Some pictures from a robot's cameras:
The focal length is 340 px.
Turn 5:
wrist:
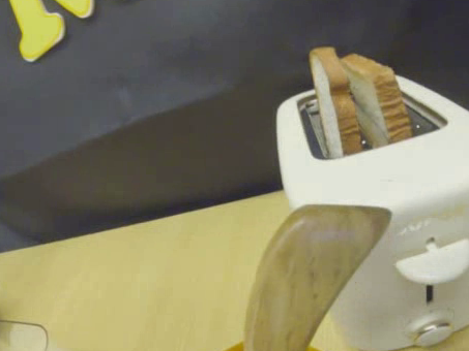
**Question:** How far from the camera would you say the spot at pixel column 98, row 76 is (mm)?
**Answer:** ~407 mm.

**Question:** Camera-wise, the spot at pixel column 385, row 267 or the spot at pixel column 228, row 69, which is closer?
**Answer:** The spot at pixel column 385, row 267.

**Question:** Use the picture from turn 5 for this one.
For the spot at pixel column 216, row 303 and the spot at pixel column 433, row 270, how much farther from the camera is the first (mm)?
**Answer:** ~190 mm.

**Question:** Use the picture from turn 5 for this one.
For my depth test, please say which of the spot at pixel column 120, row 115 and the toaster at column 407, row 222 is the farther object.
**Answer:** The spot at pixel column 120, row 115.

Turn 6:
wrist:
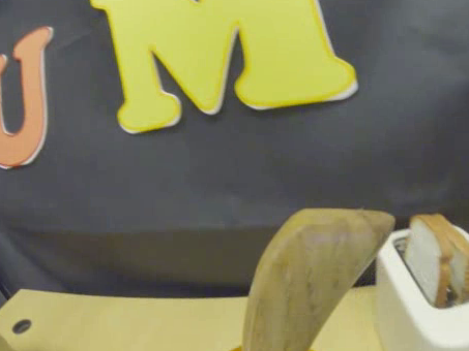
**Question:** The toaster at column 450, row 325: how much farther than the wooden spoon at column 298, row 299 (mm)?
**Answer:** ~132 mm.

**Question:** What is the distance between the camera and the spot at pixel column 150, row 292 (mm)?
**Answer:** ~652 mm.

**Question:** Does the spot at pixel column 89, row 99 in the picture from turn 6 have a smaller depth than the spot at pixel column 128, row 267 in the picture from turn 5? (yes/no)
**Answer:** No.

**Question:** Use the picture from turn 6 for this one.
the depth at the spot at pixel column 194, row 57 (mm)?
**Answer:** ~429 mm.

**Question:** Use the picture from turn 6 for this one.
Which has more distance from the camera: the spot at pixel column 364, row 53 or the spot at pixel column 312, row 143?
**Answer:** The spot at pixel column 312, row 143.

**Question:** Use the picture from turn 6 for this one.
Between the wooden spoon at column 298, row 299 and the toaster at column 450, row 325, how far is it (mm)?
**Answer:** ~231 mm.

